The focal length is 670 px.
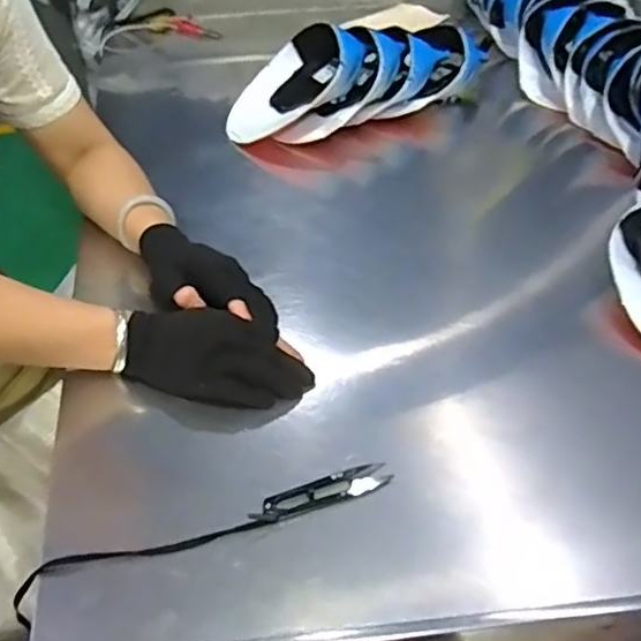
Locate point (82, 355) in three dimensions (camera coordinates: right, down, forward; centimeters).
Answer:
(-20.7, 3.1, 55.6)

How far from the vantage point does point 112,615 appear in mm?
433

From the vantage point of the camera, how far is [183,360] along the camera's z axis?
0.566 m

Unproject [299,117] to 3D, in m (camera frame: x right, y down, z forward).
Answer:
(-0.034, -0.264, 0.889)

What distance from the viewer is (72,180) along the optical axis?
0.751 m

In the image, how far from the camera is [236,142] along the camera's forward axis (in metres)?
0.900

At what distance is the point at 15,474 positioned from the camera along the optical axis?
767 millimetres

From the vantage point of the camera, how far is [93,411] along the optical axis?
22.75 inches

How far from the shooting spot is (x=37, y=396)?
0.760 meters

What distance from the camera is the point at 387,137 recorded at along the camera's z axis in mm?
938

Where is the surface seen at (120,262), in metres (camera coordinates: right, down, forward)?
(-0.234, -0.066, 0.756)

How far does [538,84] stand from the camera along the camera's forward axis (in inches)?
39.50
